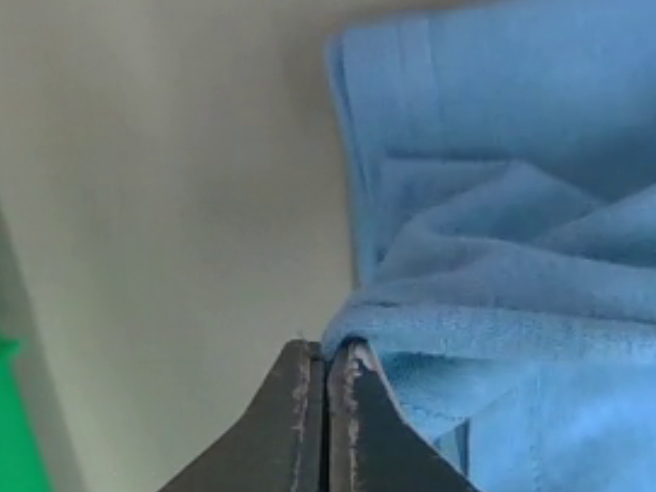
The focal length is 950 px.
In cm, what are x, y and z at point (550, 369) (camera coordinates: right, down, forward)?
(5.3, 3.0, 22.7)

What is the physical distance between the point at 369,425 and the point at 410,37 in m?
0.12

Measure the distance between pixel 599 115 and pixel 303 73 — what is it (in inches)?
2.66

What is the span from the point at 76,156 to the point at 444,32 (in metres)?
0.09

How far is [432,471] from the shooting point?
0.305 ft

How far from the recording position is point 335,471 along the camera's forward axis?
94 mm

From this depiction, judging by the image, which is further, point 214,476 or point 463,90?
point 463,90

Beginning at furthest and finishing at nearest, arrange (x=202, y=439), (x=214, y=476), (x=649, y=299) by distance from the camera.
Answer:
(x=202, y=439) → (x=649, y=299) → (x=214, y=476)

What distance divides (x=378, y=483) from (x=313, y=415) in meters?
0.02

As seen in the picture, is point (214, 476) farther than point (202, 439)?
No

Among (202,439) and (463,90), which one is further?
(202,439)

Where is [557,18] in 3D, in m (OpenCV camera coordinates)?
(0.050, -0.050, 0.207)

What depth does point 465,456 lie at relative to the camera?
0.23m

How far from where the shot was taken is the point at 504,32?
0.21 meters

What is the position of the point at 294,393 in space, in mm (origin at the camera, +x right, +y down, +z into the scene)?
(-4, 18, 118)

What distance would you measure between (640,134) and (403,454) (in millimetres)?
140

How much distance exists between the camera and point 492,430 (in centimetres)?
23.2

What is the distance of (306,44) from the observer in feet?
0.71

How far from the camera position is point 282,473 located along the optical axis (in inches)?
3.62

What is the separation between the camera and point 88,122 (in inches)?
8.99

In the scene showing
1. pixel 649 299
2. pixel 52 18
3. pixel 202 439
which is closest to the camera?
pixel 649 299

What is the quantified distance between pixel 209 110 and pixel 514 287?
0.08 m

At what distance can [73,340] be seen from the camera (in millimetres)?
245
